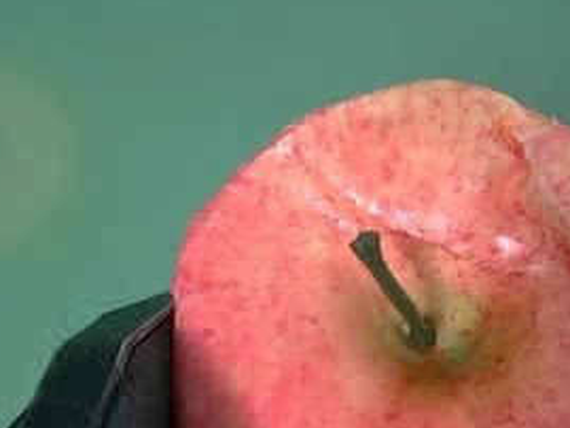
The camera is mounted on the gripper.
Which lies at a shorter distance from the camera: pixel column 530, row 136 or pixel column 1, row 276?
Pixel column 530, row 136
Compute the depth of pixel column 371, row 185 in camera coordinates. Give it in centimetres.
Around 9.1 centimeters
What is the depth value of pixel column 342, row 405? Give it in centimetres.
Around 7.6 centimeters
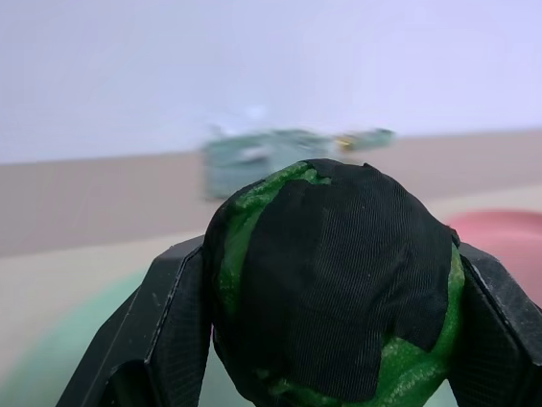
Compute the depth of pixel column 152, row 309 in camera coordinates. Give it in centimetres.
Around 6.5 centimeters
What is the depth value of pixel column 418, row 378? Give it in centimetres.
Around 6.6 centimeters
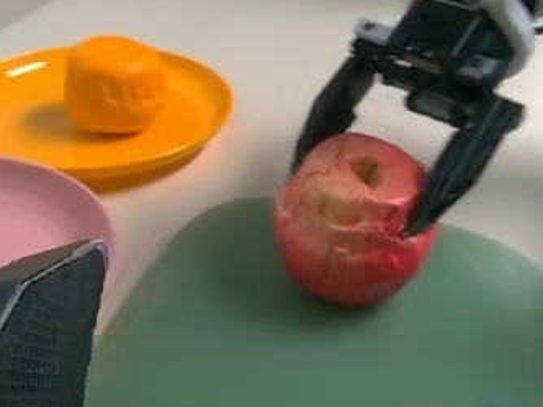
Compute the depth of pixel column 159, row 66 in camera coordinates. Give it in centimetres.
Around 42.6 centimeters
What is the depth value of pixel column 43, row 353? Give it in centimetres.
Around 7.7 centimeters
